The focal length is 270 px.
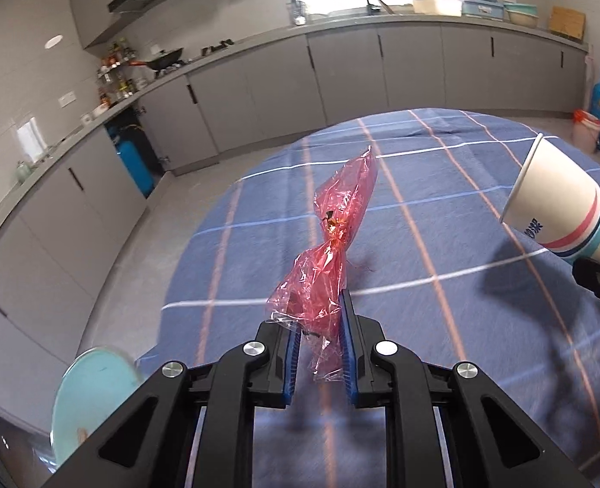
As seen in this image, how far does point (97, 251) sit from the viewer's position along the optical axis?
3.756 feet

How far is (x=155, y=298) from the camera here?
1118mm

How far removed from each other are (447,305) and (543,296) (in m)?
0.09

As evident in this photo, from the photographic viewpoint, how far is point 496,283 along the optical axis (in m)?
0.16

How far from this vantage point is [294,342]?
84 mm

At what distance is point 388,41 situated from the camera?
3.945 ft

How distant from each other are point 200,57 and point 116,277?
151.6 centimetres

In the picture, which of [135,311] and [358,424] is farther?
[135,311]

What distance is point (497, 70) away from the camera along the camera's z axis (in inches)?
46.45

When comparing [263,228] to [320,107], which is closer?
[263,228]

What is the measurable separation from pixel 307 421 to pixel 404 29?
1.82 metres

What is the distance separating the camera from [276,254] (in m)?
0.24

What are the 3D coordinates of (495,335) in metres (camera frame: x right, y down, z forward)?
(0.131, 0.065, 0.138)

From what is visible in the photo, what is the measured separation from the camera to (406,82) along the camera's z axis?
1.40 meters

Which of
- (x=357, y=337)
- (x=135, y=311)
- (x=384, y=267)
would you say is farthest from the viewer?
(x=135, y=311)

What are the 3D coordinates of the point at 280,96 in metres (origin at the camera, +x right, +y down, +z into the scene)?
(-0.139, -0.940, 1.522)

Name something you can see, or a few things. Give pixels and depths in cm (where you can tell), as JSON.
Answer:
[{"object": "blue striped tablecloth", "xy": [448, 316], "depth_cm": 16.1}, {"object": "crumpled red plastic wrapper", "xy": [335, 234], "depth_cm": 14.1}, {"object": "pale teal plate", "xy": [89, 402]}]

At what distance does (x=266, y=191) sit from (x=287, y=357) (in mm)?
253
